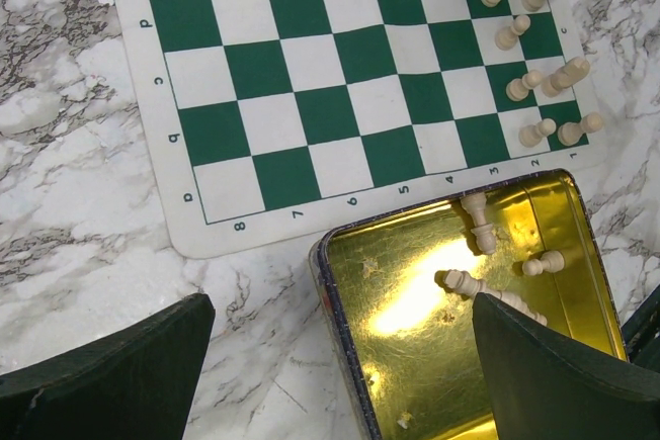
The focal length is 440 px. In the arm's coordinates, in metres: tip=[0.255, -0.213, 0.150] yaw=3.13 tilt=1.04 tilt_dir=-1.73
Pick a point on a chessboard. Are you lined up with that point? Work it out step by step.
Chessboard: pixel (330, 111)
Where the gripper would land if lowered vertically: (298, 308)
Offset right in the image ≈ 0.017 m
Offset up in the image ≈ 0.130 m
Image right, in the arm's axes = (cos(yaw), sin(yaw)) = (cos(3.13), sin(3.13)) = (-1.000, 0.012)
Image up, in the arm's axes = (-sin(yaw), cos(yaw)) = (-0.012, -1.000)
Move = offset right · image right + offset up · image up = 0.017 · (-1.000, 0.012) + 0.130 · (-0.012, -1.000) = (-0.019, -0.130) m
New position = tip + move = (0.255, -0.213) + (-0.019, -0.130) = (0.236, -0.343) m
Distance to move = √((-0.019)² + (-0.130)²) = 0.131 m
Lined up (within 0.02 m)? 0.131 ≥ 0.02, so no
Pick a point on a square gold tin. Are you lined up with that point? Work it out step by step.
Square gold tin: pixel (401, 321)
Where the gripper would land if lowered vertically: (298, 308)
Offset right in the image ≈ 0.067 m
Offset up in the image ≈ -0.008 m
Image right, in the arm's axes = (cos(yaw), sin(yaw)) = (cos(3.13), sin(3.13)) = (-1.000, 0.012)
Image up, in the arm's axes = (-sin(yaw), cos(yaw)) = (-0.012, -1.000)
Move = offset right · image right + offset up · image up = 0.067 · (-1.000, 0.012) + (-0.008) · (-0.012, -1.000) = (-0.067, 0.009) m
New position = tip + move = (0.255, -0.213) + (-0.067, 0.009) = (0.188, -0.204) m
Distance to move = √((-0.067)² + 0.009²) = 0.068 m
Lined up (within 0.02 m)? 0.068 ≥ 0.02, so no
